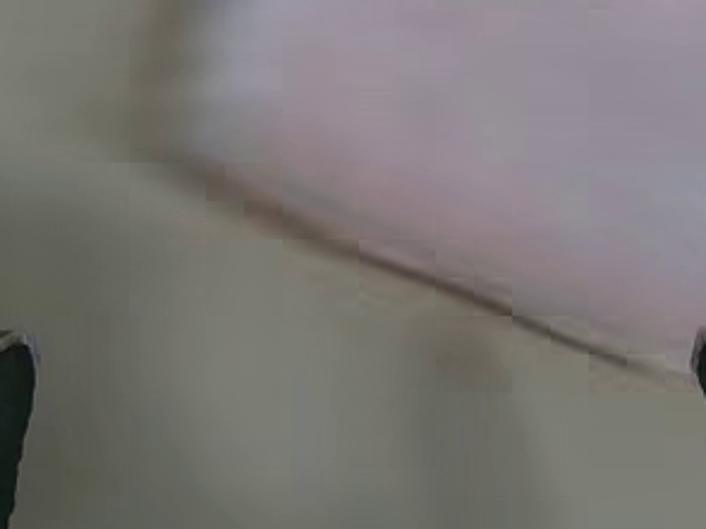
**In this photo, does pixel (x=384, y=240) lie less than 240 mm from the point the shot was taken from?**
Yes

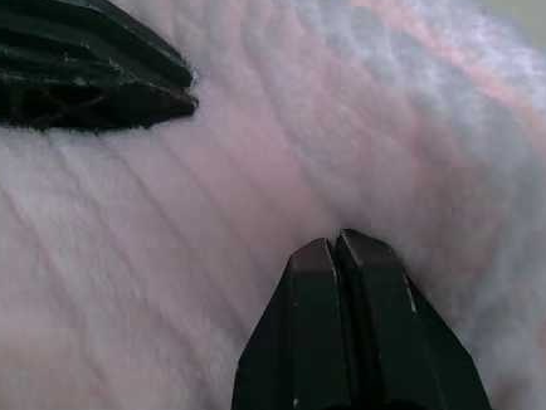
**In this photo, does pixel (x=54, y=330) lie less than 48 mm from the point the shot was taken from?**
No

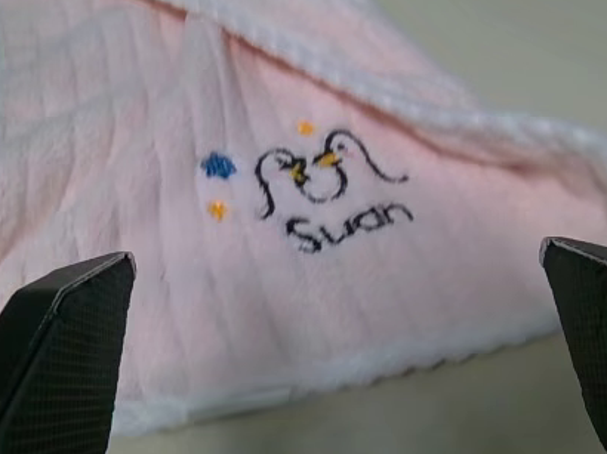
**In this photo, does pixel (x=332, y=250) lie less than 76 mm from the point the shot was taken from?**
No

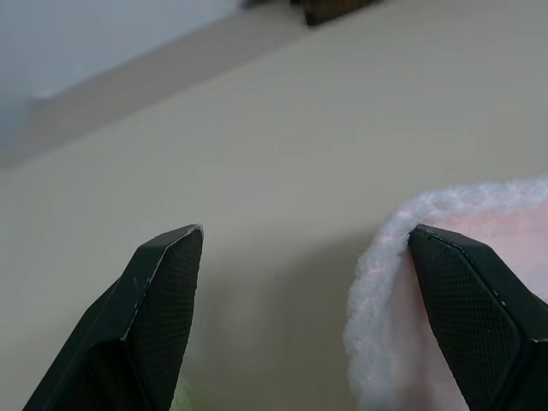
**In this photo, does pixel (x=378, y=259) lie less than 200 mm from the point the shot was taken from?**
Yes

